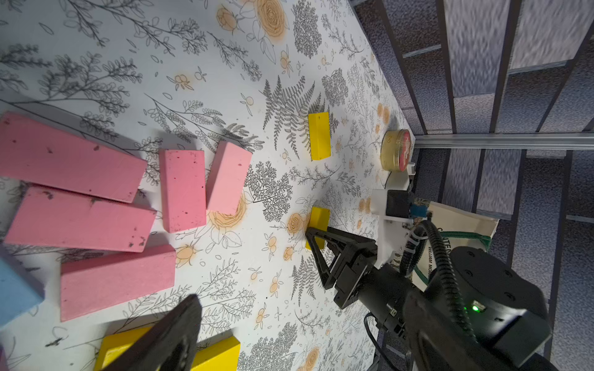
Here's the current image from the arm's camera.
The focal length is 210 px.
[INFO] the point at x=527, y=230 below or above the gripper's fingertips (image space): above
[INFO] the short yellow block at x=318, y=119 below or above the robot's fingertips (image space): above
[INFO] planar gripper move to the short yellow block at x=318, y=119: 1.0 in right / 1.4 in up
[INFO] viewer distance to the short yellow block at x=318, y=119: 11.0 in
